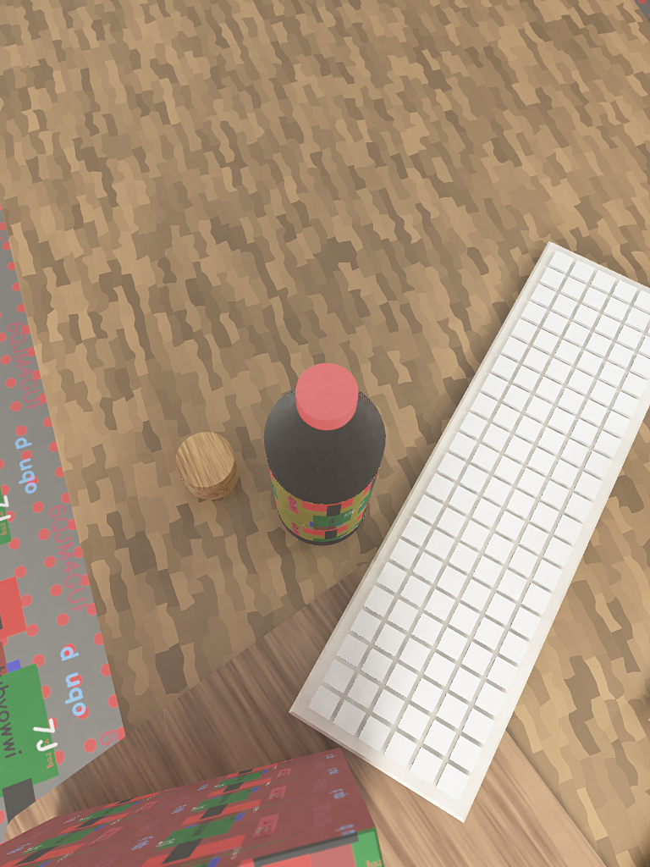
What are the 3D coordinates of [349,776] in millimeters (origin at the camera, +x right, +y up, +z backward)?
(11, -156, -313)

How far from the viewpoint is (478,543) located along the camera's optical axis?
49.3 centimetres

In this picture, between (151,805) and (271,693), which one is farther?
(271,693)

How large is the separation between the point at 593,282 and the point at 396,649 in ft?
1.117

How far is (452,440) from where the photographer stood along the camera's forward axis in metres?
0.523

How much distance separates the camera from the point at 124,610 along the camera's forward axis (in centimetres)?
49.1

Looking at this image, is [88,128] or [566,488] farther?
[88,128]

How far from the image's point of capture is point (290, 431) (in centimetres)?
35.8

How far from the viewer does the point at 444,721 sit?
0.454 m

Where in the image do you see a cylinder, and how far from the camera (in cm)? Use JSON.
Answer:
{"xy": [207, 465], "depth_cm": 49.3}

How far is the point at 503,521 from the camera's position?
499 millimetres

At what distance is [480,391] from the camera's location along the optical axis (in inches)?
21.16

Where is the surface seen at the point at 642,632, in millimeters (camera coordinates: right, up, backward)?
(228, -143, -492)

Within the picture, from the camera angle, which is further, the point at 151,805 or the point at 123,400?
the point at 123,400

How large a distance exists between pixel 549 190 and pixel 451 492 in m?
0.311

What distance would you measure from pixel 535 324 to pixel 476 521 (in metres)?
0.175

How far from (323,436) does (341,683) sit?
201mm

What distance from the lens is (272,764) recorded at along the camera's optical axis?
0.454 m
